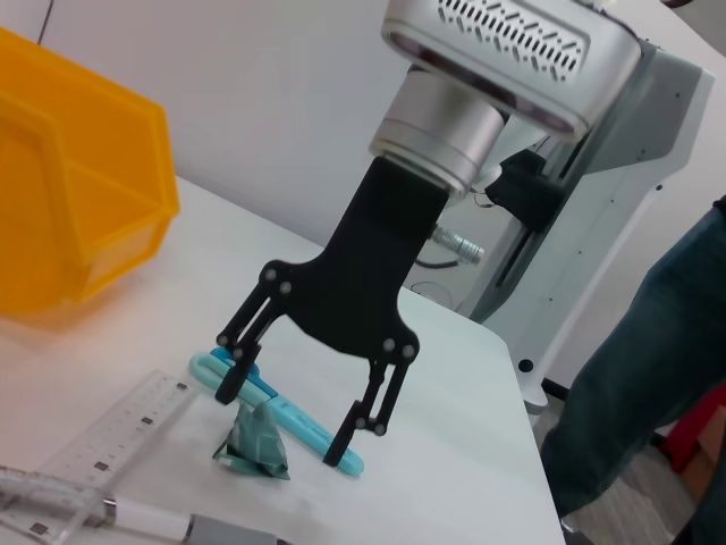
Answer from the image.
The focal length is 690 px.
The camera is separated from the spot at pixel [306, 94] by 758 mm.
Straight-line distance, the spot at pixel [306, 94] to the spot at pixel [49, 452]: 531 mm.
The actual distance between the spot at pixel [708, 282] and the spot at pixel [651, 529] is close to 1563 mm.
The distance between the lens and the spot at pixel [708, 282] is 1304 mm.
The range from the camera to the spot at pixel [49, 452] is 312 mm.
Relative to the camera, the spot at pixel [607, 445] sits at a depth of 1515 mm.
The spot at pixel [158, 497] sits 316 mm from the camera.
The z-distance from the camera to the spot at pixel [276, 50] is 745 mm.
